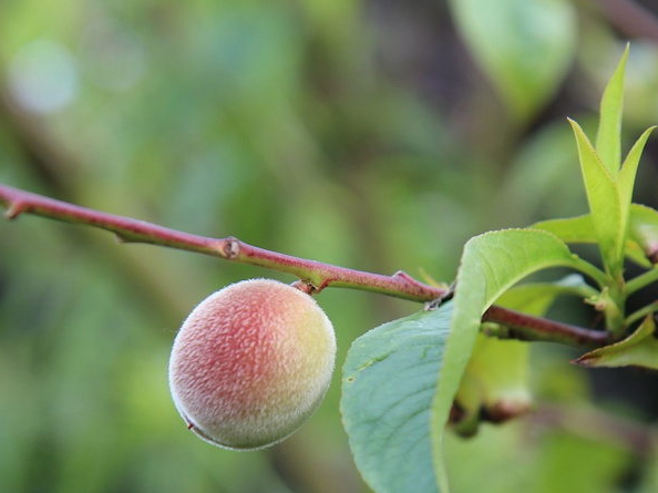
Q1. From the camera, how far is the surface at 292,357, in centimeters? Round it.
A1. Around 20 centimeters.

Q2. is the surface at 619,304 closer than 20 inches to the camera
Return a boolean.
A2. True

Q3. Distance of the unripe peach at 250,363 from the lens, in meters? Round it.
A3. Around 0.20 meters.

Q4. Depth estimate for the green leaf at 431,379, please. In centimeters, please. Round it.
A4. Around 18 centimeters.

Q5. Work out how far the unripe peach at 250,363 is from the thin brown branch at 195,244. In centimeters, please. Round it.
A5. Around 2 centimeters.

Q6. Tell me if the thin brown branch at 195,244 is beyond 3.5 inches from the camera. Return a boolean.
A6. True

